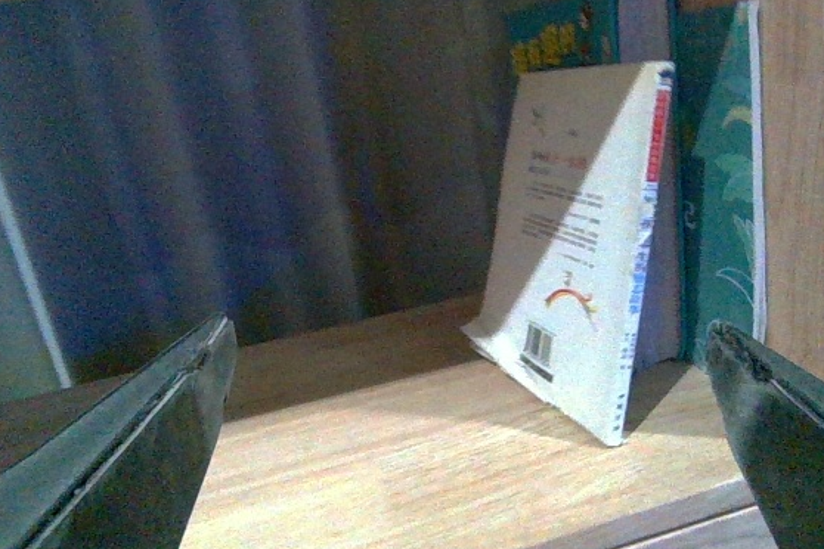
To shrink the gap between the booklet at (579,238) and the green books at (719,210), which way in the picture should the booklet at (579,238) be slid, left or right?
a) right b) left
a
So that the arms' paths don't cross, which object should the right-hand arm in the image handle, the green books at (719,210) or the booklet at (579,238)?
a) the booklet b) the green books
b
